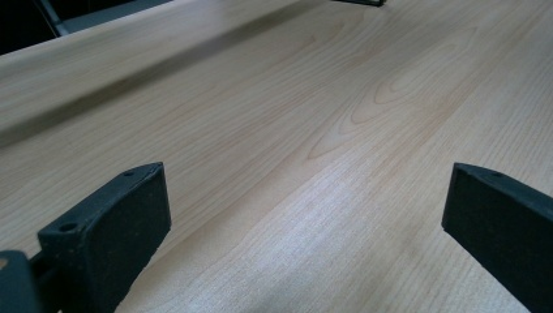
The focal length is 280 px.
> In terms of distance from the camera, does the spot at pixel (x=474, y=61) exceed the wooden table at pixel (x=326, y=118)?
yes
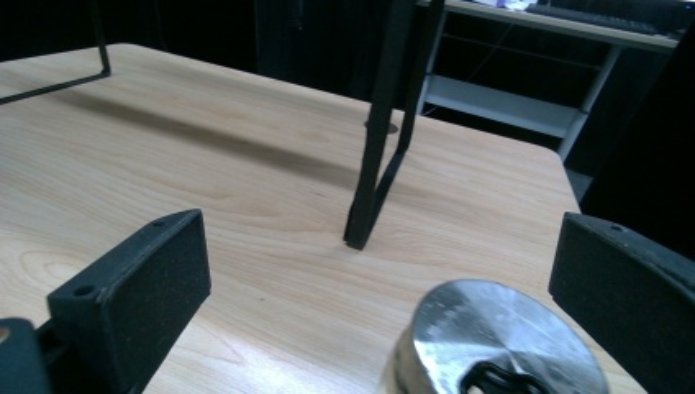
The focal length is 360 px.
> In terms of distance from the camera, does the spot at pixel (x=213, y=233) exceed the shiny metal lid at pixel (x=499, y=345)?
yes
